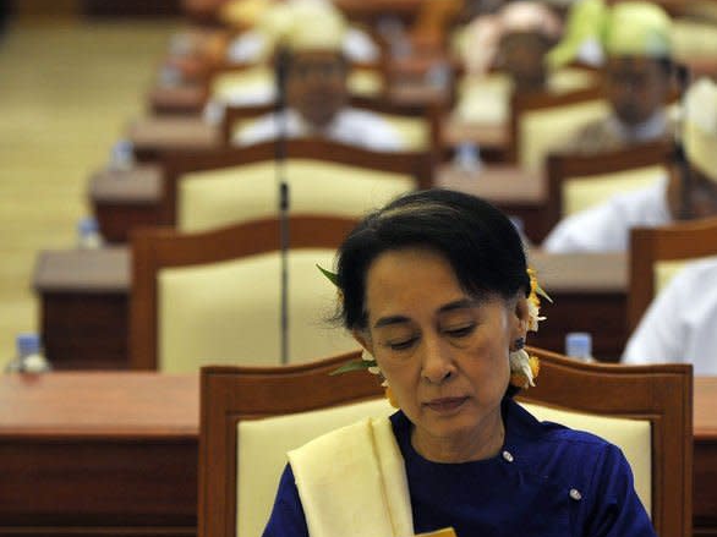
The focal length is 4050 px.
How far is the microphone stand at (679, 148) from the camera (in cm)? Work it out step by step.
Endpoints: (682, 63), (682, 219)
Real size ~ 37.3 cm
Apparent size = 219 - 63 = 156 px
Distance = focal length * real size / apparent size = 4050 * 37.3 / 156 = 968.4 cm
